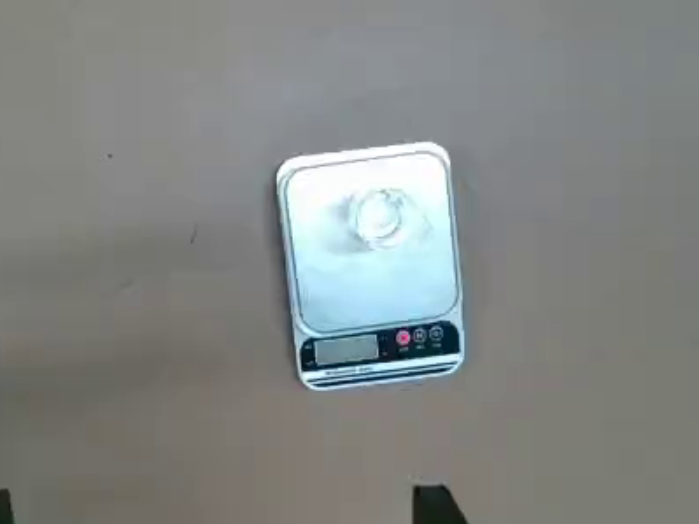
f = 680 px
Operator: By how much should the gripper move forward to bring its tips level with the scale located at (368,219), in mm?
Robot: The scale located at (368,219) is 410 mm ahead.
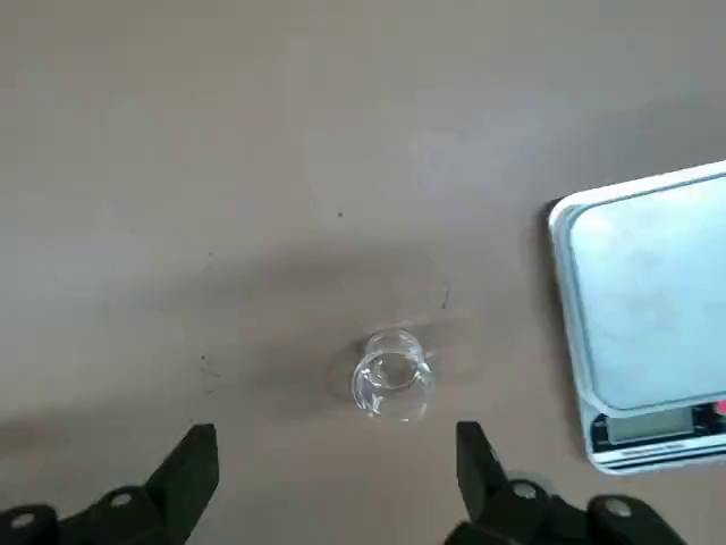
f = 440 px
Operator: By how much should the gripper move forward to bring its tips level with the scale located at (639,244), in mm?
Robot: The scale located at (639,244) is 130 mm ahead.
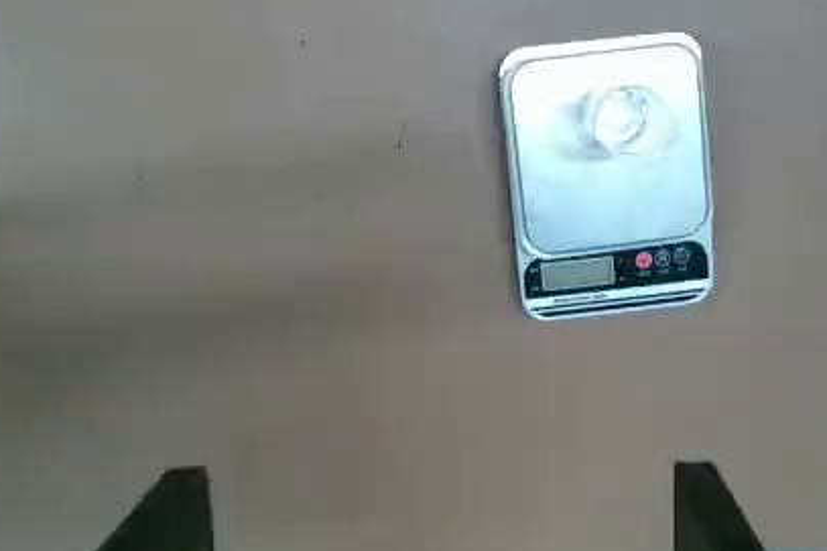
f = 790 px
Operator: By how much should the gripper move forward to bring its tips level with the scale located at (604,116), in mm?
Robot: The scale located at (604,116) is 408 mm ahead.
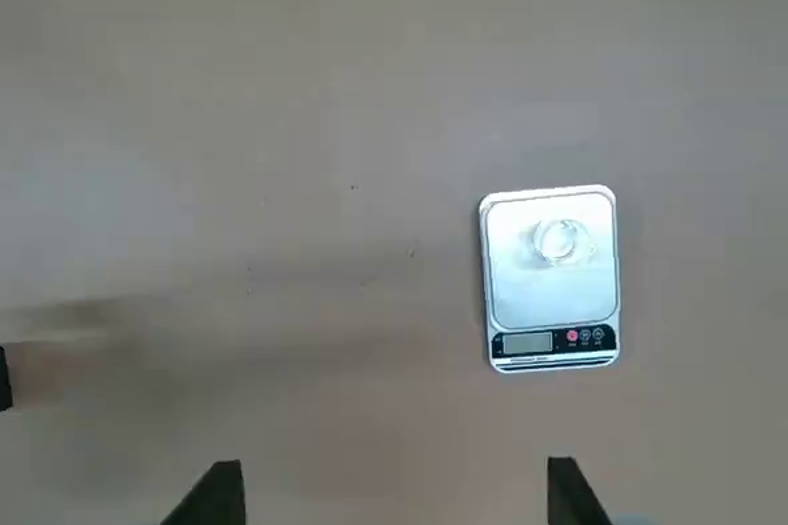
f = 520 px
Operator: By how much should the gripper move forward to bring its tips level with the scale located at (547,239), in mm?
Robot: The scale located at (547,239) is 401 mm ahead.
